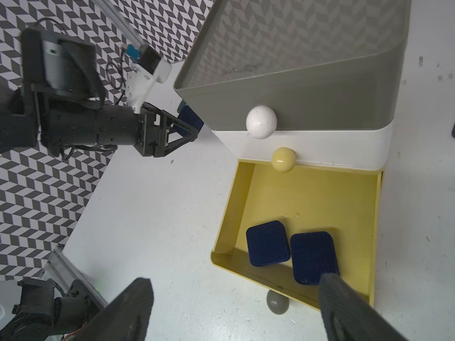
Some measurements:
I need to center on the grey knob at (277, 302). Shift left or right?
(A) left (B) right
B
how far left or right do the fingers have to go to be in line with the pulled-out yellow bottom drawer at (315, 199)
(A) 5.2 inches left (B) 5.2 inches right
B
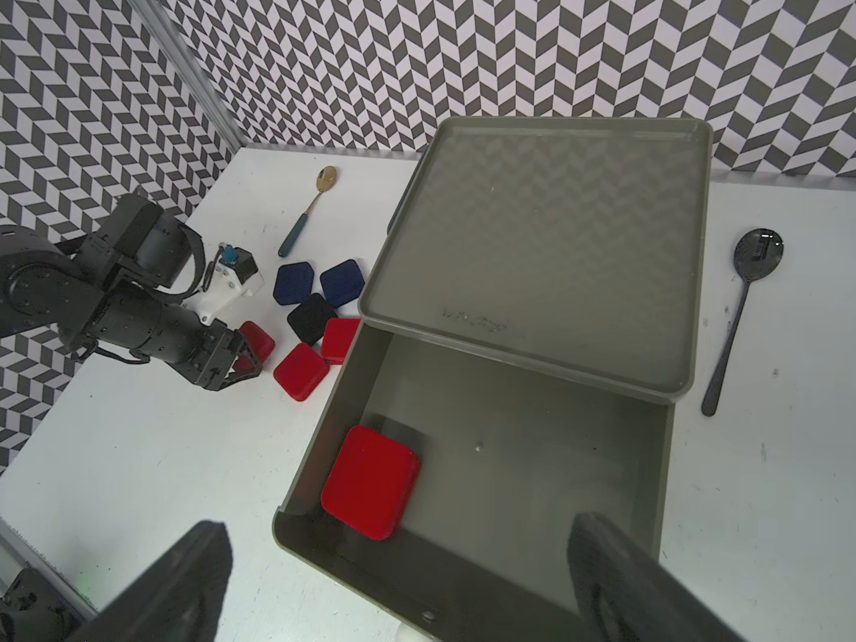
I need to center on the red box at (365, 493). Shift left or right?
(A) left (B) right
A
